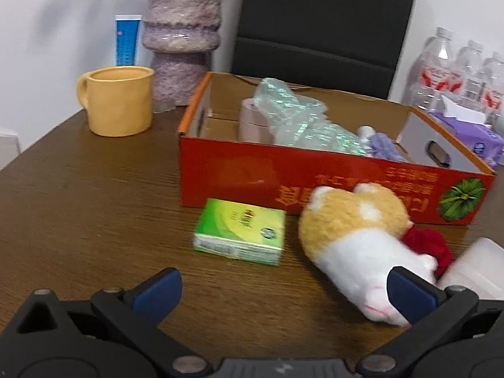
How far away from the viewer does the plush hamster sit? -> 21.6 cm.
Estimate depth: the green packet. -> 24.2 cm or so.
Tell me how long the green packet is, end to end. -> 6.7 cm end to end.
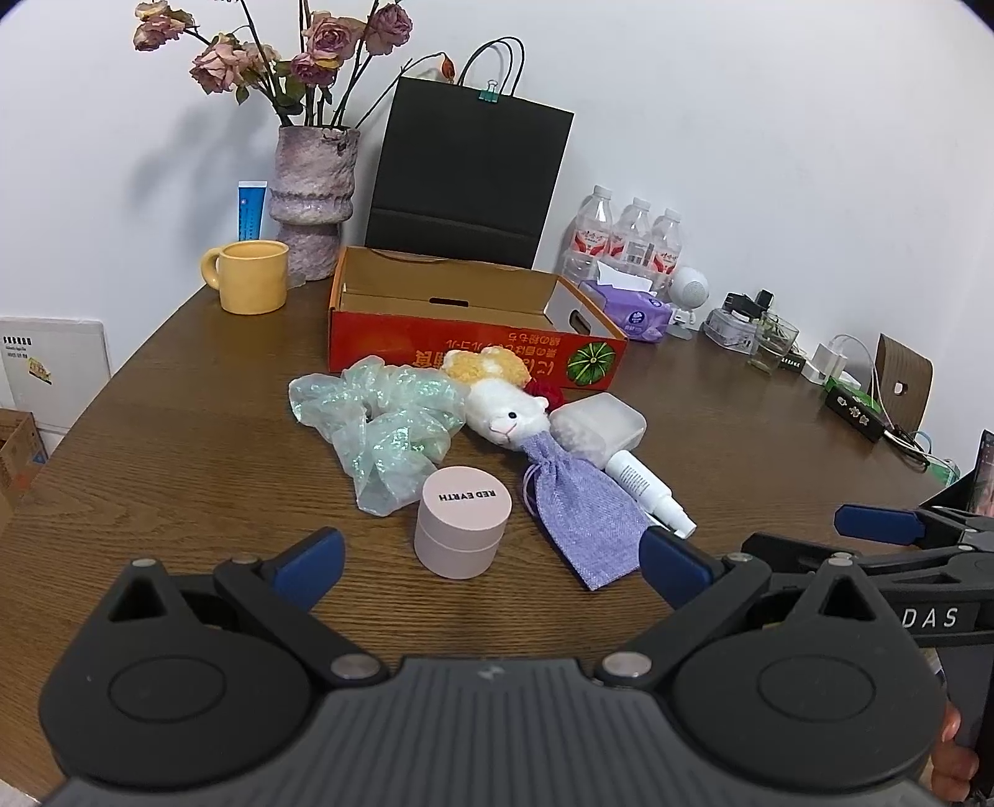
How far away from the viewer does the yellow mug sit? -> 49.7 cm.
Estimate depth: the purple drawstring pouch @ (591, 519). -> 35.1 cm or so.
Tell me how long the purple drawstring pouch @ (591, 519) is, end to end. -> 13.1 cm end to end.
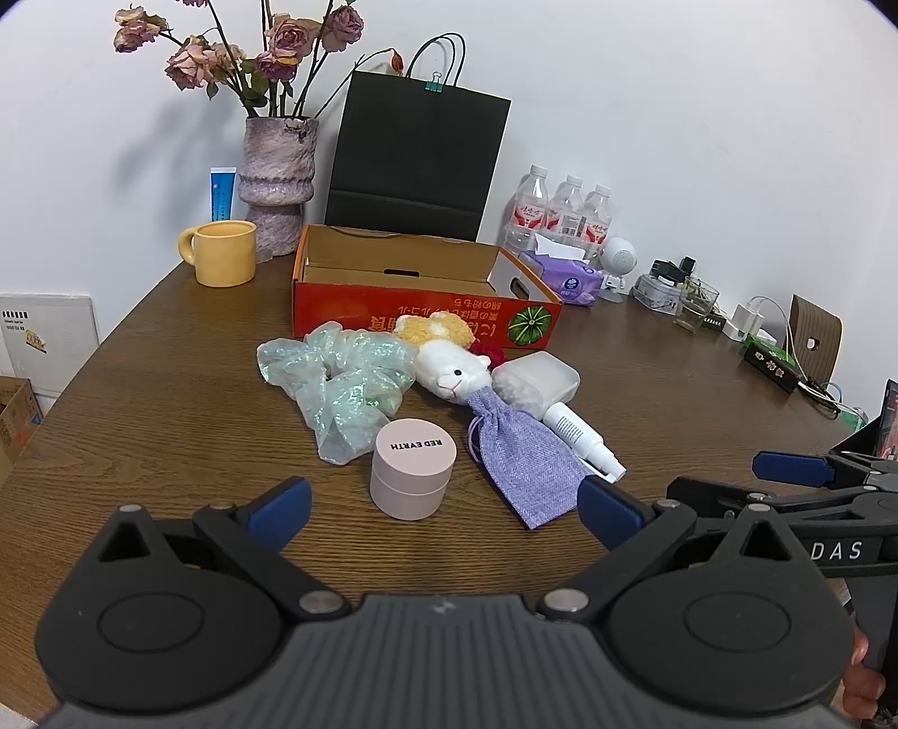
How far away from the viewer does the white alpaca plush sit? -> 38.4 cm.
Estimate depth: the red cardboard box @ (419, 269). -> 68.6 cm or so.
